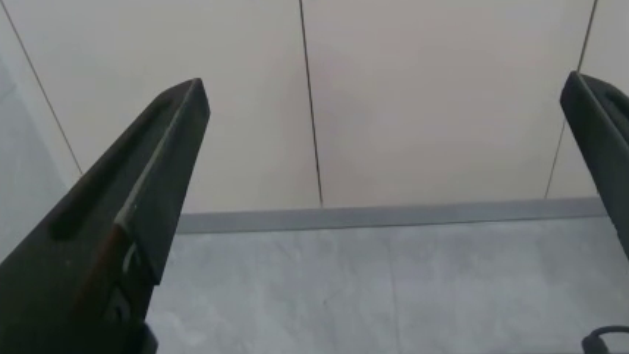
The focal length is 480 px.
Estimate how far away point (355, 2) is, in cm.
64.7
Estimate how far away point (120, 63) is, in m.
0.690
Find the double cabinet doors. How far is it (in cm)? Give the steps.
Pixel: (280, 21)
Endpoints: (15, 27), (587, 27)
Apparent size = 587 - 15 = 572 px
True size ~ 80.0 cm
Distance = focal length * true size / apparent size = 480 * 80.0 / 572 = 67.1 cm
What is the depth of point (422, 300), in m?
0.878
